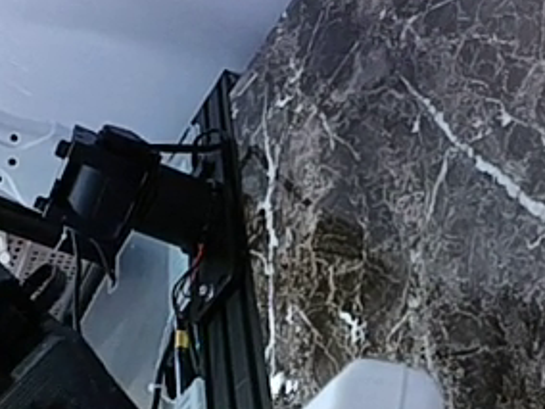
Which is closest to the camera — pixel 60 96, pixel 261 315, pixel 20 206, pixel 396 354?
pixel 396 354

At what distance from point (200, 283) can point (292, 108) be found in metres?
0.16

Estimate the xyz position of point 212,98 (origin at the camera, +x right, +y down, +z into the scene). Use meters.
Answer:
(-0.068, -0.118, 0.731)

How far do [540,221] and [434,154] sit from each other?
9.2 cm

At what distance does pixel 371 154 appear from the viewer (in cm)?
39.8

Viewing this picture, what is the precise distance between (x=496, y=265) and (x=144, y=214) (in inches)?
13.02

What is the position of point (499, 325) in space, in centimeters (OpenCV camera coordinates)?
(9.5, 5.0, 25.9)

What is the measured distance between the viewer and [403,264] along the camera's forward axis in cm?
33.1

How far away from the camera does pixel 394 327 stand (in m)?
0.32

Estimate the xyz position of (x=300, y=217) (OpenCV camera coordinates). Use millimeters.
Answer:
(19, 9, 450)

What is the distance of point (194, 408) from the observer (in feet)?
1.57

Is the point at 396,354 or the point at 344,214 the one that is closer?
the point at 396,354

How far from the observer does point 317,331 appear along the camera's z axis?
0.38 m

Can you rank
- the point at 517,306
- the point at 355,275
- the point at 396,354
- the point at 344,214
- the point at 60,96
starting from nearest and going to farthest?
the point at 517,306 < the point at 396,354 < the point at 355,275 < the point at 344,214 < the point at 60,96

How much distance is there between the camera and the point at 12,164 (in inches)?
18.63

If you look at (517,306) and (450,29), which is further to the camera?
(450,29)

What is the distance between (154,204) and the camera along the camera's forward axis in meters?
0.54

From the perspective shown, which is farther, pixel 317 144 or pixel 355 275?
pixel 317 144

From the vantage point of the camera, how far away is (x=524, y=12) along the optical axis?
0.31m

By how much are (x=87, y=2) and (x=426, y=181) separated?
1.502ft

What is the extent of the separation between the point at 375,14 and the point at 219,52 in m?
0.27

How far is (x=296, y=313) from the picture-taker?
40.7 centimetres

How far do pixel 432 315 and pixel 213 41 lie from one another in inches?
18.62
